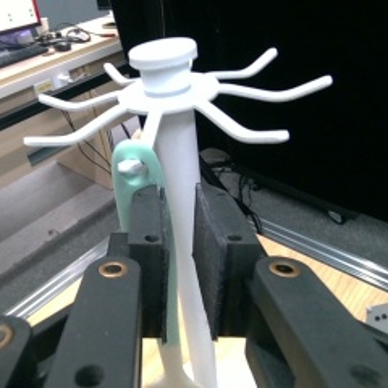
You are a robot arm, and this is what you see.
Question: Camera distance of the stand seen at [180, 122]?
Answer: 14.0 centimeters

Question: Which one is farther, camera-wise: the spot at [188, 65] or the spot at [353, 122]?
Answer: the spot at [353, 122]

Question: Tell me the distance from the camera to the spot at [275, 42].
Answer: 119.4 centimeters

Question: is the spot at [325, 213] more distant from the lens than the spot at [290, 50]
Answer: yes

Question: what depth is the spot at [176, 202] at
Answer: 16.4 centimeters

Question: How far does the camera sit from the spot at [12, 26]?
Answer: 148.0 centimeters

